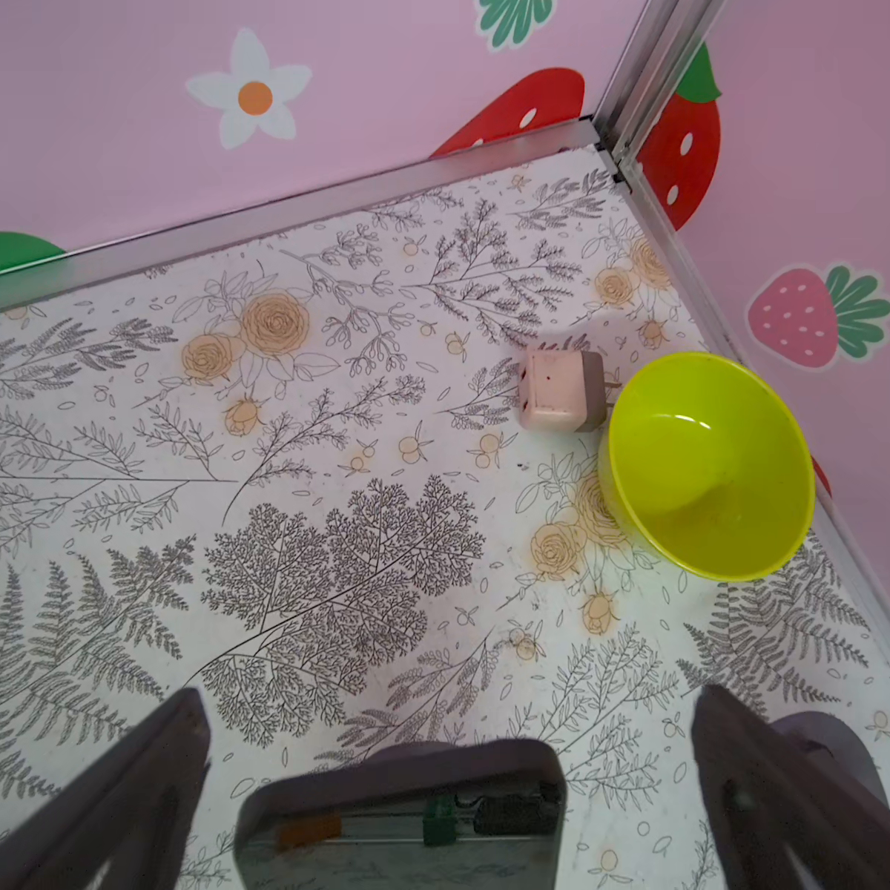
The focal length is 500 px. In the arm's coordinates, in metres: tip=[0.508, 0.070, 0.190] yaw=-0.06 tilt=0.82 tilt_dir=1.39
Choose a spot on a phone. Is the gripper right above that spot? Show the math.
Phone: pixel (399, 816)
Where the gripper would land: (401, 661)
Offset right in the image ~ -0.008 m
Offset up in the image ~ -0.019 m
Image right, in the arm's axes = (cos(yaw), sin(yaw)) = (cos(-0.06), sin(-0.06)) = (0.998, -0.060)
Image up, in the arm's axes = (-sin(yaw), cos(yaw)) = (0.060, 0.998)
Move = offset right * image right + offset up * image up = -0.008 * (0.998, -0.060) + (-0.019) * (0.060, 0.998) = (-0.009, -0.018) m
New position = tip + move = (0.508, 0.070) + (-0.009, -0.018) = (0.499, 0.052) m
Length of the move = sqrt((-0.009)**2 + (-0.018)**2) = 0.02012 m
Lined up (within 0.02 m)? 0.02012 >= 0.02, so no
